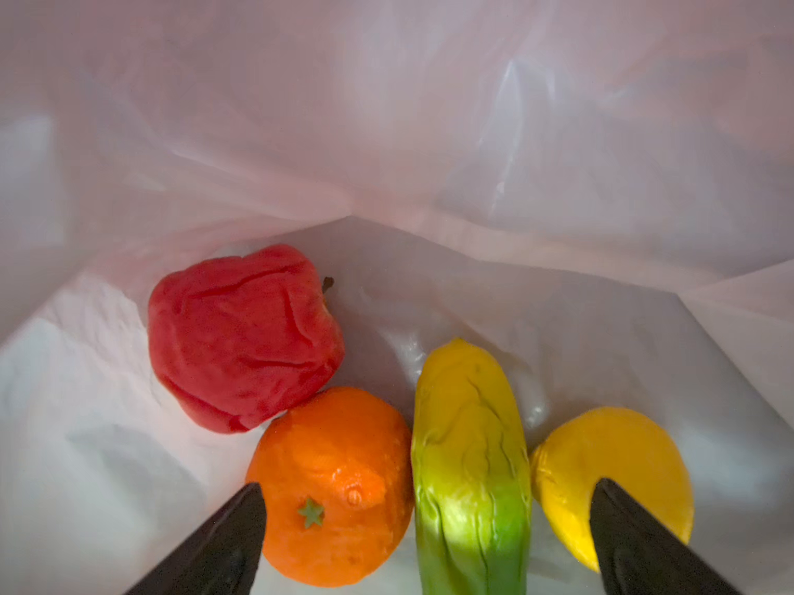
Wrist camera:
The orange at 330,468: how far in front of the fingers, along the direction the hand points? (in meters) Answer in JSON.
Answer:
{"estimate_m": 0.023}
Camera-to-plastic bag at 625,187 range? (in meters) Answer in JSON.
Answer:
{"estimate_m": 0.161}
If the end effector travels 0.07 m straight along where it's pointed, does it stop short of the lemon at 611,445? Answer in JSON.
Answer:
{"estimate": false}
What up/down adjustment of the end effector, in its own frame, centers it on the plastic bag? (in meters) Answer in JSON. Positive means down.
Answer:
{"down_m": -0.062}
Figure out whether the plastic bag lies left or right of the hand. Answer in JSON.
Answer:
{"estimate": "right"}
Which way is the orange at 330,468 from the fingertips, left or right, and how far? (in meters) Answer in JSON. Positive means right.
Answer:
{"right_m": -0.033}
